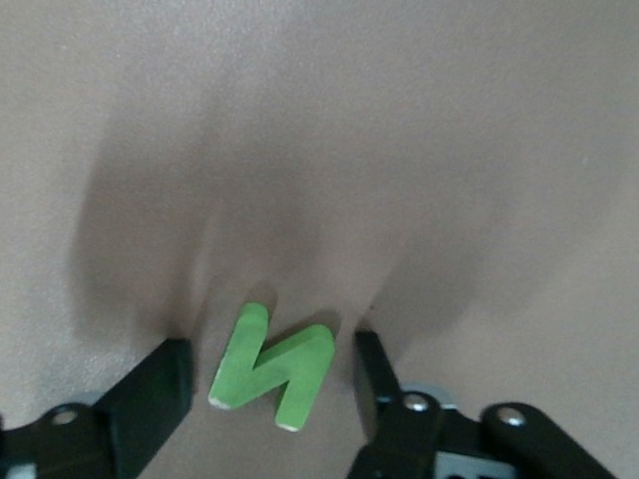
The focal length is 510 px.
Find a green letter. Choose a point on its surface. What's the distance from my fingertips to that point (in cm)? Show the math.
Where the fingertips would meet: pixel (268, 353), depth ~ 16.4 cm
Green letter: pixel (297, 362), depth ~ 14.4 cm
Ahead = object depth - fingertip depth = 14.4 - 16.4 = -2.0 cm
Right of the fingertips ~ 0.9 cm
Down from the fingertips ~ -0.5 cm
Total distance = sqrt(ahead**2 + right**2 + down**2) = sqrt((-2.0)**2 + 0.9**2 + (-0.5)**2) = 2.2 cm
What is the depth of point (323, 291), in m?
0.149
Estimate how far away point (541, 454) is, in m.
0.093
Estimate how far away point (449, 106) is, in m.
0.141
